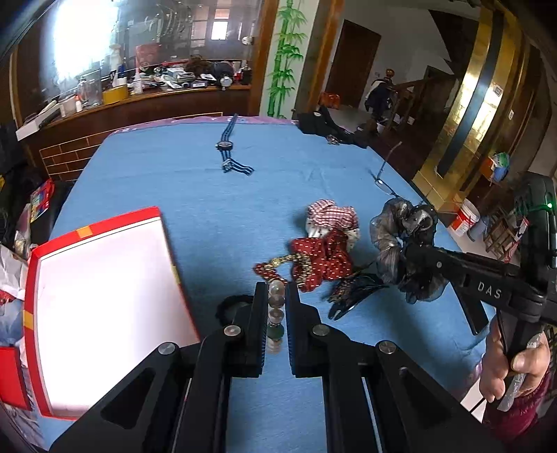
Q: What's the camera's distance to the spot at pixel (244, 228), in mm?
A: Close to 331 millimetres.
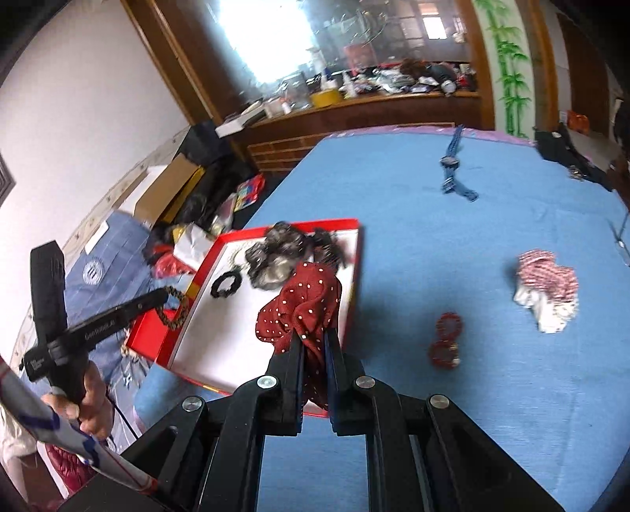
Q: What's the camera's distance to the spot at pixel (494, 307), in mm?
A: Close to 213 millimetres.
